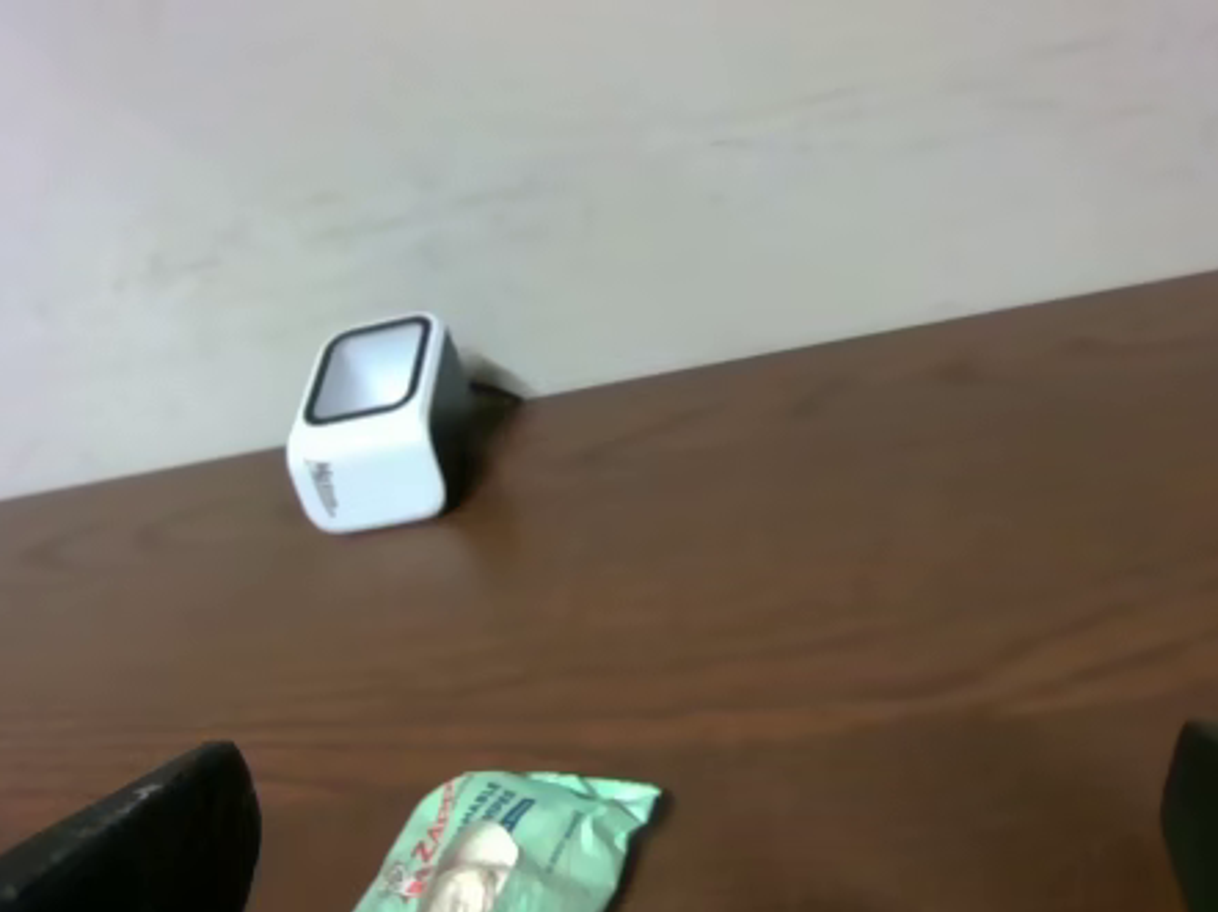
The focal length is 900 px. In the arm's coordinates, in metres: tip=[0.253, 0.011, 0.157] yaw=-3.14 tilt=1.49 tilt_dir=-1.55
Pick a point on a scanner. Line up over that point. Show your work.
Scanner: pixel (378, 422)
Going straight down, the gripper lands: below the picture
Offset right in the picture ≈ -0.203 m
Offset up in the picture ≈ 0.381 m
Picture right, in the arm's axes = (cos(yaw), sin(yaw)) = (cos(-3.14), sin(-3.14)) = (-1.000, -0.002)
Picture up, in the arm's axes = (-sin(yaw), cos(yaw)) = (0.002, -1.000)
Move = offset right × picture right + offset up × picture up = -0.203 × (-1.000, -0.002) + 0.381 × (0.002, -1.000) = (0.204, -0.381) m
New position = tip + move = (0.253, 0.011) + (0.204, -0.381) = (0.457, -0.370) m
Distance to move = √(0.204² + (-0.381)²) = 0.432 m
Lined up to begin with (within 0.02 m)? 0.432 ≥ 0.02, so no
